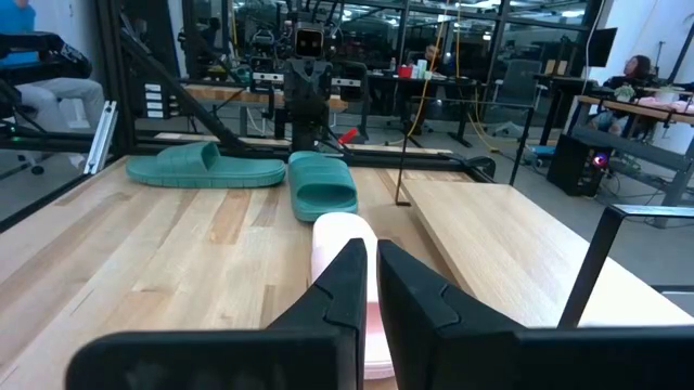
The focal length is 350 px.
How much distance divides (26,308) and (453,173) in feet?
2.352

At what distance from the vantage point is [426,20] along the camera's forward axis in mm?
4403

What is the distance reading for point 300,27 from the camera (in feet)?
1.815

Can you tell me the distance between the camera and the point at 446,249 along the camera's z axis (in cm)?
39.1

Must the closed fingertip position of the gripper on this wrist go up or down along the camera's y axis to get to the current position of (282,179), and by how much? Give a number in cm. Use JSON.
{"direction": "up", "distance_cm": 4.1}

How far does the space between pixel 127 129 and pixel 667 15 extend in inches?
221.51

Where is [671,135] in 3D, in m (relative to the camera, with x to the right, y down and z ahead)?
(2.706, -0.464, 2.900)

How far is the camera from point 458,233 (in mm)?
427

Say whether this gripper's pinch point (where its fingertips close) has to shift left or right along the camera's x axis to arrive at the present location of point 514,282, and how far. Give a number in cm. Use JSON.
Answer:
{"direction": "right", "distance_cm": 15.4}

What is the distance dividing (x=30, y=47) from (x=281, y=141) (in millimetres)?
616

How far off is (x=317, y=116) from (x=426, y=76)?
3.701 m

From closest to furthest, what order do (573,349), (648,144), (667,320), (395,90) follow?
(573,349) < (667,320) < (648,144) < (395,90)

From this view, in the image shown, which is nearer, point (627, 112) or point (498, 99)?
point (627, 112)

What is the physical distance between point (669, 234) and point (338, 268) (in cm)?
342.4

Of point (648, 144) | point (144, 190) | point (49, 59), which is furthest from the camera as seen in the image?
point (648, 144)

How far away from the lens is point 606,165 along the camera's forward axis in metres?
3.014

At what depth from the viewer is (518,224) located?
1.513 feet

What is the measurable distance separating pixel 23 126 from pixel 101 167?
29.2 centimetres

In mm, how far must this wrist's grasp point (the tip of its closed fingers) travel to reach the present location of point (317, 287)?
40

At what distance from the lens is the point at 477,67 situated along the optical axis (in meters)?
4.518

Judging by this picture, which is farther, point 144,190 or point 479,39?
point 479,39

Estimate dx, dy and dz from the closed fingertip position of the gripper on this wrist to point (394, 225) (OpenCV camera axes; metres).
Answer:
(0.062, 0.032, 0.417)

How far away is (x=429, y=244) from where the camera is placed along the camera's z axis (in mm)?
484

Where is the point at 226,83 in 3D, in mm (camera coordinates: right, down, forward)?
(-593, -539, 1759)

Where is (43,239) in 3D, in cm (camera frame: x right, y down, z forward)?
(-35.4, 5.7, 41.2)

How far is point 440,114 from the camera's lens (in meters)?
4.665

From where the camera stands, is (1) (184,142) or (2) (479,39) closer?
(1) (184,142)
